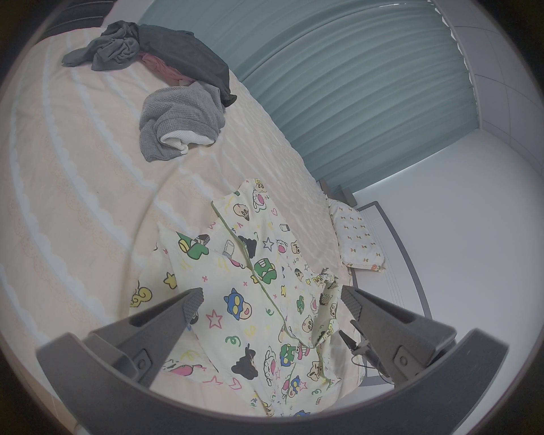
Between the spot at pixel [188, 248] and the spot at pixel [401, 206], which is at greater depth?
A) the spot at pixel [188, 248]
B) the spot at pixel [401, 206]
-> B) the spot at pixel [401, 206]
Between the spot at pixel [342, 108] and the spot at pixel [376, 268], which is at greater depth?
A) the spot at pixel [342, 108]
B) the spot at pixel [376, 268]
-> A) the spot at pixel [342, 108]
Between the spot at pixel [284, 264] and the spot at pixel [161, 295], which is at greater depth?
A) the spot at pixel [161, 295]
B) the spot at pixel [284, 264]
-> B) the spot at pixel [284, 264]
